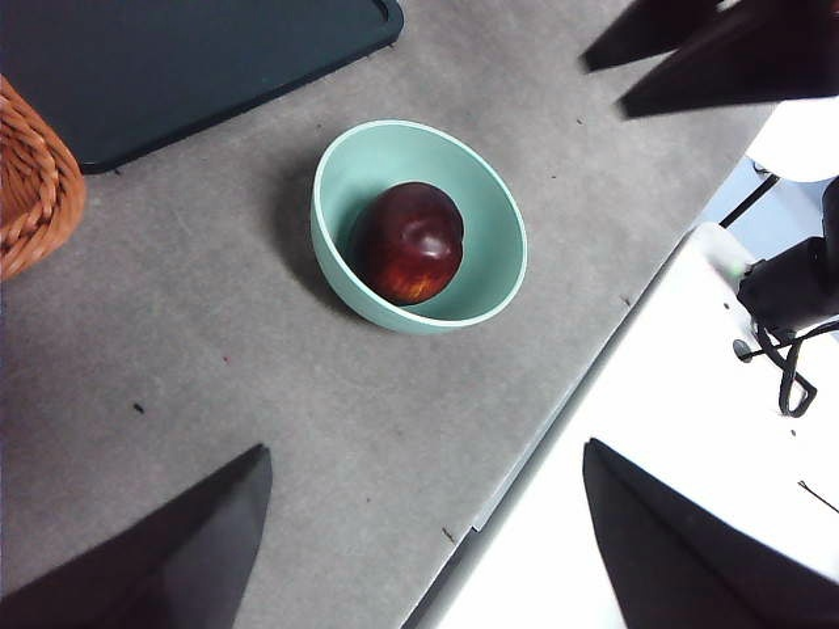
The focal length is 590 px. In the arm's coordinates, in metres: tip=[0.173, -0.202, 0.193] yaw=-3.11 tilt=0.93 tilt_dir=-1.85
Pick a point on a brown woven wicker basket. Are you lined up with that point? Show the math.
Brown woven wicker basket: at (42, 184)
Where the gripper would land, going straight down: (281, 563)
Error right in the picture ≈ -0.115 m
Error up in the picture ≈ 0.117 m
Picture right, in the arm's axes = (cos(yaw), sin(yaw)) = (cos(-3.11), sin(-3.11)) = (-1.000, -0.032)
Picture up, in the arm's axes = (-sin(yaw), cos(yaw)) = (0.032, -1.000)
Move = error right × picture right + error up × picture up = -0.115 × (-1.000, -0.032) + 0.117 × (0.032, -1.000) = (0.119, -0.113) m
Goal = tip + move = (0.173, -0.202) + (0.119, -0.113) = (0.292, -0.315) m
Length of the move = √(0.119² + (-0.113)²) = 0.164 m
Lined up (within 0.02 m)? 0.164 ≥ 0.02, so no
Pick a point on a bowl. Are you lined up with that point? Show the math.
Bowl: at (383, 153)
Where the gripper would land, going straight down: (281, 563)
Error right in the picture ≈ 0.024 m
Error up in the picture ≈ 0.210 m
Picture right, in the arm's axes = (cos(yaw), sin(yaw)) = (cos(-3.11), sin(-3.11)) = (-1.000, -0.032)
Picture up, in the arm's axes = (-sin(yaw), cos(yaw)) = (0.032, -1.000)
Move = error right × picture right + error up × picture up = 0.024 × (-1.000, -0.032) + 0.210 × (0.032, -1.000) = (-0.017, -0.211) m
Goal = tip + move = (0.173, -0.202) + (-0.017, -0.211) = (0.156, -0.413) m
Length of the move = √((-0.017)² + (-0.211)²) = 0.212 m
Lined up (within 0.02 m)? 0.212 ≥ 0.02, so no
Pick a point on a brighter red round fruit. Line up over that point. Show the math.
Brighter red round fruit: at (407, 239)
Where the gripper would land, going straight down: (281, 563)
Error right in the picture ≈ 0.034 m
Error up in the picture ≈ 0.144 m
Picture right, in the arm's axes = (cos(yaw), sin(yaw)) = (cos(-3.11), sin(-3.11)) = (-1.000, -0.032)
Picture up, in the arm's axes = (-sin(yaw), cos(yaw)) = (0.032, -1.000)
Move = error right × picture right + error up × picture up = 0.034 × (-1.000, -0.032) + 0.144 × (0.032, -1.000) = (-0.029, -0.145) m
Goal = tip + move = (0.173, -0.202) + (-0.029, -0.145) = (0.144, -0.347) m
Length of the move = √((-0.029)² + (-0.145)²) = 0.148 m
Lined up before the move (within 0.02 m)? 0.148 ≥ 0.02, so no
